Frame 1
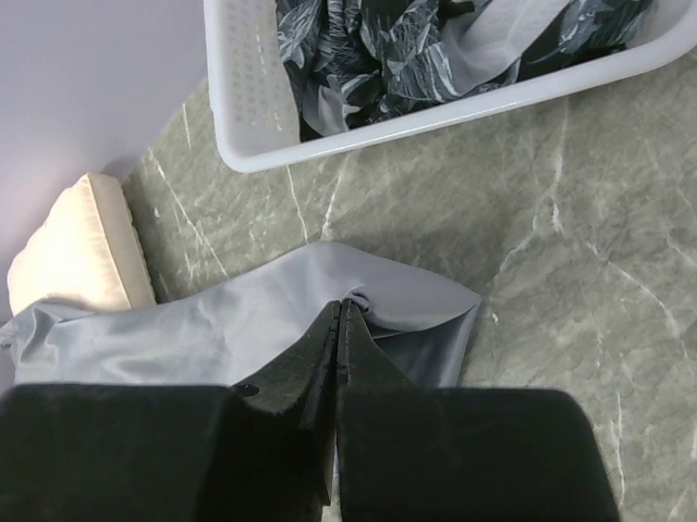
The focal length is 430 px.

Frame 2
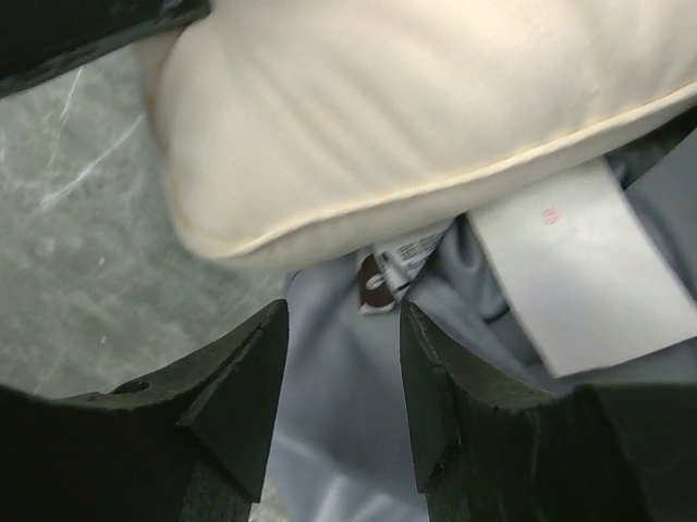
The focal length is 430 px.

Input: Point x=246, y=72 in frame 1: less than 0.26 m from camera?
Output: no
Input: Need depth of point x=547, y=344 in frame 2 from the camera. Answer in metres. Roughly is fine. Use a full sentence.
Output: Measured from the camera, point x=547, y=344 in frame 2 is 0.15 m away.
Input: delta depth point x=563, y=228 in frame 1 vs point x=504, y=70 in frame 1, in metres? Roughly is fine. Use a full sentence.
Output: The camera's distance to point x=563, y=228 in frame 1 is greater than its distance to point x=504, y=70 in frame 1 by 0.05 m.
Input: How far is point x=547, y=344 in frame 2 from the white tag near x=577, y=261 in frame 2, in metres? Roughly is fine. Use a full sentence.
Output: The 3D distance between point x=547, y=344 in frame 2 and the white tag near x=577, y=261 in frame 2 comes to 0.03 m.
